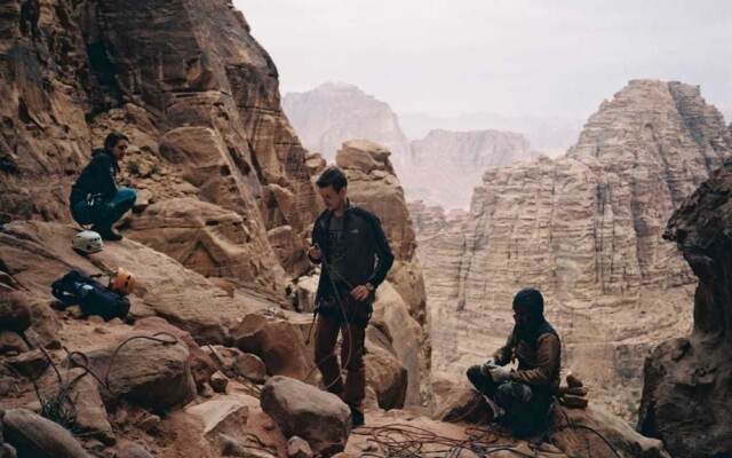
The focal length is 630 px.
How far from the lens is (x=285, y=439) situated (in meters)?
5.34

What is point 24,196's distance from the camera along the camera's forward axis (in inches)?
358

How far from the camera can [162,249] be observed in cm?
1096

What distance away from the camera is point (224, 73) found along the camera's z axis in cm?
1616

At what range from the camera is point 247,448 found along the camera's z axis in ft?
15.7

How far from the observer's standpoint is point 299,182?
65.5 ft

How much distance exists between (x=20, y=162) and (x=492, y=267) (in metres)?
69.9

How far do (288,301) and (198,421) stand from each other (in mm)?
7809

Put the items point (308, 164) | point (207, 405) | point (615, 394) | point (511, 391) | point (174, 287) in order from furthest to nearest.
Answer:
point (615, 394), point (308, 164), point (174, 287), point (511, 391), point (207, 405)

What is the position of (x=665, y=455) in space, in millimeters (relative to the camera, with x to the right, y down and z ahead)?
(3378, 2551, 7137)

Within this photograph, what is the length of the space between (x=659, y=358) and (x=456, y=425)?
3.82 metres

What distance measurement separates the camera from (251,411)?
560 cm

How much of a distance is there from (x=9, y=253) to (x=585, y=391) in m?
6.45

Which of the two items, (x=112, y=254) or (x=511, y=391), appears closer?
(x=511, y=391)

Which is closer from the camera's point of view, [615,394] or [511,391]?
[511,391]

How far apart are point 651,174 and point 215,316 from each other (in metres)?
78.0

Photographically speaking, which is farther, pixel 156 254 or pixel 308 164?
pixel 308 164

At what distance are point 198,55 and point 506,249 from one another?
64.9m

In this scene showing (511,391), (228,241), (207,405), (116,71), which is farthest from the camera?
(116,71)

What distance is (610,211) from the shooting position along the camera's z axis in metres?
72.6

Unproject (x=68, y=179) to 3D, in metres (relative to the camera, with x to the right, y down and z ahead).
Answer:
(-5.01, -0.84, 10.63)

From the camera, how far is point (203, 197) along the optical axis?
13203 millimetres

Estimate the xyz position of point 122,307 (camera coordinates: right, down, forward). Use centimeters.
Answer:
(-254, 82, 661)
